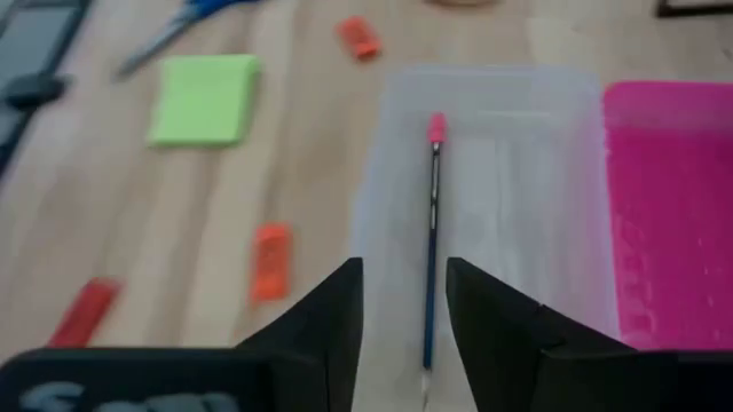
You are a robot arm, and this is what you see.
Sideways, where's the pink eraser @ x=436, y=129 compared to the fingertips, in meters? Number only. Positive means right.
0.04
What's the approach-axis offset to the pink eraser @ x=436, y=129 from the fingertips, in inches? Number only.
7
